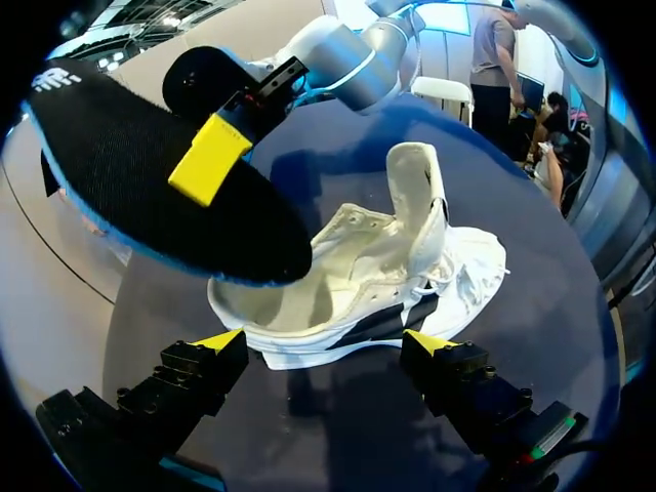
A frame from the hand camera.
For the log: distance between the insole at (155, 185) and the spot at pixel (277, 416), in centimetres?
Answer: The distance is about 22.2 cm.
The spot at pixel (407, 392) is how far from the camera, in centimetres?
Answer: It's about 16.5 cm away.
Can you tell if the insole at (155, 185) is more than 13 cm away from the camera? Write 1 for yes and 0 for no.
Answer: 0
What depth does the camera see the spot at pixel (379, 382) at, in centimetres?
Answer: Approximately 17.7 cm.
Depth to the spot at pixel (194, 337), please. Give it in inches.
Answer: It's roughly 9.3 in from the lens.
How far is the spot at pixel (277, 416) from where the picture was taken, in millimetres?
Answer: Estimated at 169 mm.
